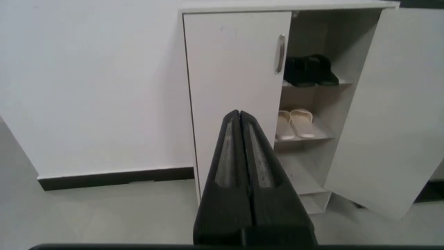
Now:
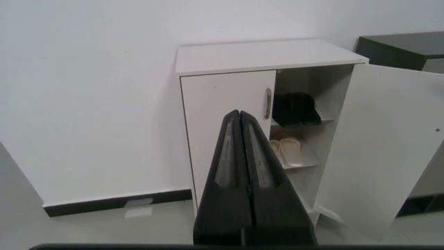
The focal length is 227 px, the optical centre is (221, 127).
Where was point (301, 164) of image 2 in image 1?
[313, 135]
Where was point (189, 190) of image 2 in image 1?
[192, 168]
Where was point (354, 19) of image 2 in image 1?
out of view
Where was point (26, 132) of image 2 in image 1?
[20, 94]
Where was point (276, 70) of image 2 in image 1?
[292, 12]
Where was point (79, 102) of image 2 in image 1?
[77, 61]
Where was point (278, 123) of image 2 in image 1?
[291, 84]
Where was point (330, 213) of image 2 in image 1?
[343, 193]
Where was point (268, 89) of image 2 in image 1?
[281, 37]
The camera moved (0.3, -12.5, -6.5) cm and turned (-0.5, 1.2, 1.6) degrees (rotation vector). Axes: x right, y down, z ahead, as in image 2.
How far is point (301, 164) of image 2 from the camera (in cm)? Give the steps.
In image 1: (313, 135)
Lens distortion: small
Without the rotation = (313, 135) rotated by (0.5, -1.2, -1.6) degrees = (308, 130)
Parallax in y = 130 - 164 = -34 px
Pixels from centre = 130 - 127 = 3 px
Depth = (focal length × move down - pixels from centre × move ahead) / parallax = (227 × (-12.5) - 3 × (-6.5)) / (-34) = (-2837.5 - (-19.5)) / (-34) = -2818 / (-34) = 82.9 cm
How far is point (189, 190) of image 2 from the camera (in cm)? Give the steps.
In image 1: (192, 168)
Lens distortion: small
Without the rotation = (192, 168) rotated by (0.5, -1.2, -1.6) degrees = (188, 167)
Parallax in y = 167 - 190 = -23 px
Pixels from centre = 167 - 127 = 40 px
Depth = (focal length × move down - pixels from centre × move ahead) / parallax = (227 × (-12.5) - 40 × (-6.5)) / (-23) = (-2837.5 - (-260)) / (-23) = -2577.5 / (-23) = 112.1 cm
